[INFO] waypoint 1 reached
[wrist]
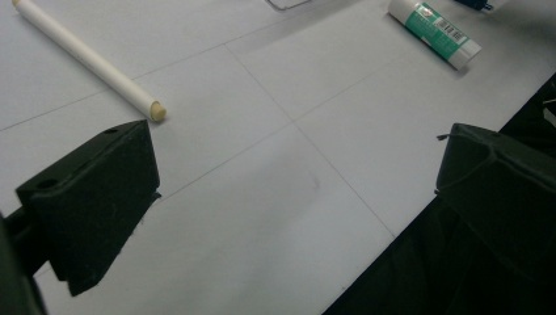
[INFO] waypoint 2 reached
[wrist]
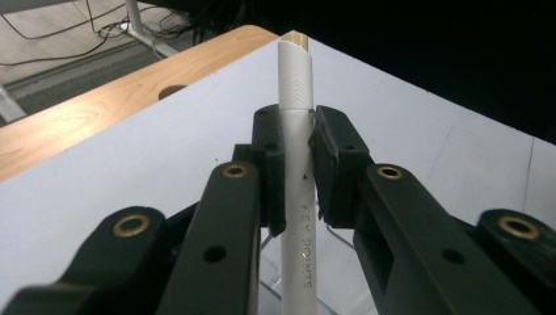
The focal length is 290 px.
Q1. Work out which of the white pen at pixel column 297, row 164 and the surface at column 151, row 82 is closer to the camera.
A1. the white pen at pixel column 297, row 164

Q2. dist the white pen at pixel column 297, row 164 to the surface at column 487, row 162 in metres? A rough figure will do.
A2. 0.34 metres

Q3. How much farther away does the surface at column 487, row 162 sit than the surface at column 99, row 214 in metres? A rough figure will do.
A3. 0.10 metres

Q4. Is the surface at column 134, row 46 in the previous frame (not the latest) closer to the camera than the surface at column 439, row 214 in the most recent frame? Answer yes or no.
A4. no

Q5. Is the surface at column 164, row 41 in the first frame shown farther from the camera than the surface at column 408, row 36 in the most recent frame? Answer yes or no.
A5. no

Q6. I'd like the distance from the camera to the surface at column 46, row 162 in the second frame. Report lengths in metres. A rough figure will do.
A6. 0.26 metres

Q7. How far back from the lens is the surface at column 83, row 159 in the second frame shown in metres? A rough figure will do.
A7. 0.27 metres

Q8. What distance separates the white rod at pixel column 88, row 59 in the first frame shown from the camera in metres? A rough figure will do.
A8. 0.20 metres

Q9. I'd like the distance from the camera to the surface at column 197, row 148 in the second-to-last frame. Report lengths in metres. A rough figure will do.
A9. 0.19 metres

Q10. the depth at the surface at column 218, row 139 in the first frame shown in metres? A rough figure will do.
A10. 0.20 metres

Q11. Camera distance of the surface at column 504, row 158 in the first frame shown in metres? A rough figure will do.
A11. 0.07 metres

